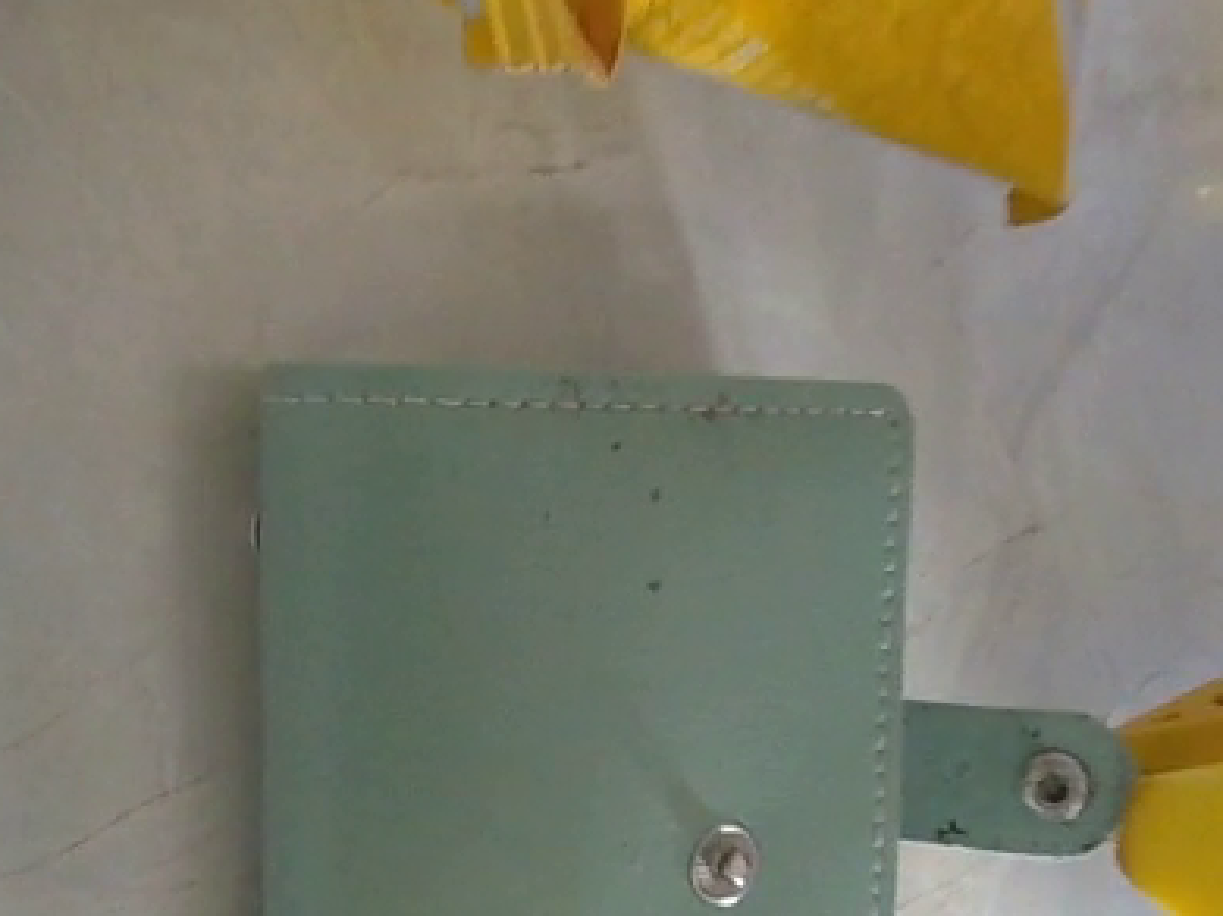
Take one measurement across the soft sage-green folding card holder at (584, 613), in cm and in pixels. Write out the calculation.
Actual size ≈ 6.9 cm
Edge pixels: (268, 746), (898, 746)
Apparent size = 898 - 268 = 630 px
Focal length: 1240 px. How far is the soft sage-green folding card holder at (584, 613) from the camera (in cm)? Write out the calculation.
Depth = focal length · actual size / apparent size = 1240 · 6.9 / 630 = 13.6 cm
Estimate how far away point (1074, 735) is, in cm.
17.4
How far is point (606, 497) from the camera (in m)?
0.123
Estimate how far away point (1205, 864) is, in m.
0.165
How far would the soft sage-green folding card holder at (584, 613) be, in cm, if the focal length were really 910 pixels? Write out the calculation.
Depth = focal length · actual size / apparent size = 910 · 6.9 / 630 = 10.0 cm
